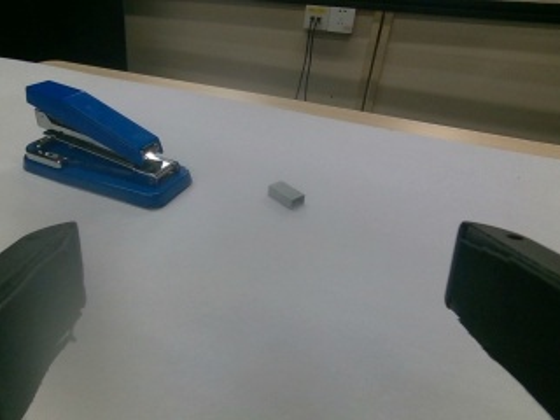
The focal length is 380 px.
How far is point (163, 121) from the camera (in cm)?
38.5
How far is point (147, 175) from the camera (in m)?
0.259
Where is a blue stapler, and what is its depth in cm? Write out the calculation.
Location: (97, 153)
Edges: (90, 189), (116, 111)
Span in pixels = √((116 − 90)² + (189 − 111)²) = 82 px
True span ≈ 5.9 cm
Distance = focal length × true span ÷ span in pixels = 380 × 5.9 ÷ 82 = 27.3 cm
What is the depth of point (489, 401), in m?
0.150
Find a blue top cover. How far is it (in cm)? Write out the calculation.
Location: (65, 102)
Edges: (85, 133), (101, 104)
Span in pixels = √((101 − 85)² + (133 − 104)²) = 33 px
True span ≈ 2.4 cm
Distance = focal length × true span ÷ span in pixels = 380 × 2.4 ÷ 33 = 27.6 cm
